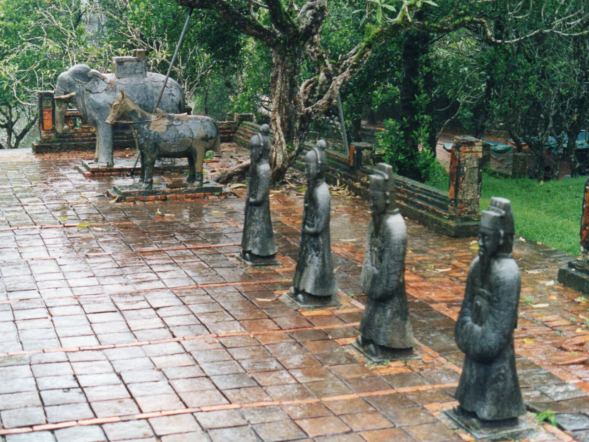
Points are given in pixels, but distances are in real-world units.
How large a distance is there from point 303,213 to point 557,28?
32.5ft

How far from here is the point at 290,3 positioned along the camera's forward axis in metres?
14.1

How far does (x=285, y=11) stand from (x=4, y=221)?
19.0 ft

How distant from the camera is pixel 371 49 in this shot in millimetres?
13090

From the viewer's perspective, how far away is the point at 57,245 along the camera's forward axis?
33.0 ft

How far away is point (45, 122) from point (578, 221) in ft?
38.4

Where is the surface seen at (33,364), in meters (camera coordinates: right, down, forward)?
(-2.27, 1.25, 6.45)

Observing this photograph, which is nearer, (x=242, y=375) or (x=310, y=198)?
(x=242, y=375)

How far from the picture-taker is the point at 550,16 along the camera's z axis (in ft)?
48.2

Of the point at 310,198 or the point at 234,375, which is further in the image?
the point at 310,198

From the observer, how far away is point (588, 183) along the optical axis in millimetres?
8865

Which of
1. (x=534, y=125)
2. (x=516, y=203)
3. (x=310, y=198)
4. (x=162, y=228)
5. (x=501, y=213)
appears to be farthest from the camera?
(x=534, y=125)

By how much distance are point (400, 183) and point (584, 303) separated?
4.75 metres

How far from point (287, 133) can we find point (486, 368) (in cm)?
902

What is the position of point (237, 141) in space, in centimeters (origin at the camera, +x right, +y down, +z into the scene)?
(-146, -204, 1908)

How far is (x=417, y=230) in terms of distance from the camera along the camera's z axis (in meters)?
11.5

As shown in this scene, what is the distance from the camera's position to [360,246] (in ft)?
34.7

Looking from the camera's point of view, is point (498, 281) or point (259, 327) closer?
point (498, 281)

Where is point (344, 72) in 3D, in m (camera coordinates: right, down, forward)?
(0.90, -2.67, 13.42)

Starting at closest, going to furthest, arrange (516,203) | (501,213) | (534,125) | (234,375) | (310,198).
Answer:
(501,213), (234,375), (310,198), (516,203), (534,125)

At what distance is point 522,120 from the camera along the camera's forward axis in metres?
18.5

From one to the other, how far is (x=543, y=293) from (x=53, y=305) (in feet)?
18.2

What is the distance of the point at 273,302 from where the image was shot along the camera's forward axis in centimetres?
811
